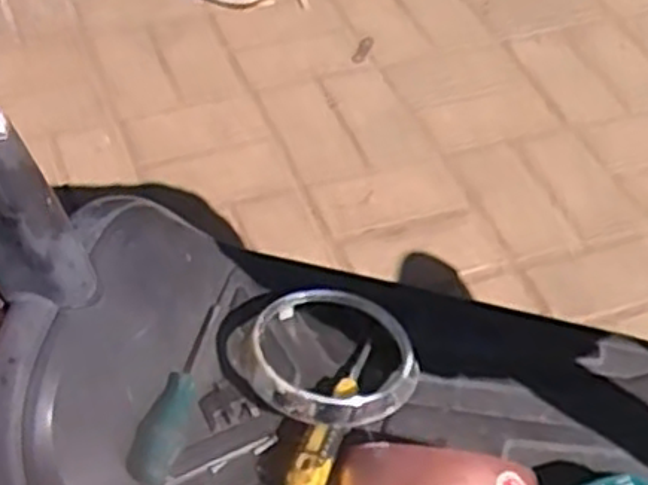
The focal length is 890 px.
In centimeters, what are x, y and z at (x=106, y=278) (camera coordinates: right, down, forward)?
(-14.3, 2.4, 57.6)

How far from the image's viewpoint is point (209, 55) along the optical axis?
134.4 cm

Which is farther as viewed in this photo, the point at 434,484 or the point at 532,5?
the point at 532,5

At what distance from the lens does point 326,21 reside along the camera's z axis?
141.4cm

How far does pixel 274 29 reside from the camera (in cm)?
138.7

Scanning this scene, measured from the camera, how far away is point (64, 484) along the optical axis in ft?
1.683

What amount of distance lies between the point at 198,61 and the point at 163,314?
0.802 meters

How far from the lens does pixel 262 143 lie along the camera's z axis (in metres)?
1.215

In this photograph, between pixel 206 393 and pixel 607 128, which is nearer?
pixel 206 393

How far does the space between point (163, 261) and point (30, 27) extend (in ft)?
2.952

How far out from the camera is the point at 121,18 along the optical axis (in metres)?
1.384

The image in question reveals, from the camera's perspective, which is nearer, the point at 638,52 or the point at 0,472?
the point at 0,472

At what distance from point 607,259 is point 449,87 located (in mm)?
349

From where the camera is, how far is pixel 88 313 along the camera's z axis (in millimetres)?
558

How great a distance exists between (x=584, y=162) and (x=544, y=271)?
21.1 cm

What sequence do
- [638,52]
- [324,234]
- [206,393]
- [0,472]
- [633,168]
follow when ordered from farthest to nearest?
[638,52] → [633,168] → [324,234] → [206,393] → [0,472]

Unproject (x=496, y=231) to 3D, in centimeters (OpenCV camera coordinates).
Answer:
(20.8, -1.2, 116.0)

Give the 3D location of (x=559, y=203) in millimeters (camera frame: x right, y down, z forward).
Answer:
(292, -48, 1208)

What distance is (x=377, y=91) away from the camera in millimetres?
1318

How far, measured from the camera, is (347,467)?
550 mm

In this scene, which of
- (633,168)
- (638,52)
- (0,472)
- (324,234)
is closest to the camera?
(0,472)

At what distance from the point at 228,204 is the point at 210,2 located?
1.391 feet

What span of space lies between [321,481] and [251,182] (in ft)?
2.210
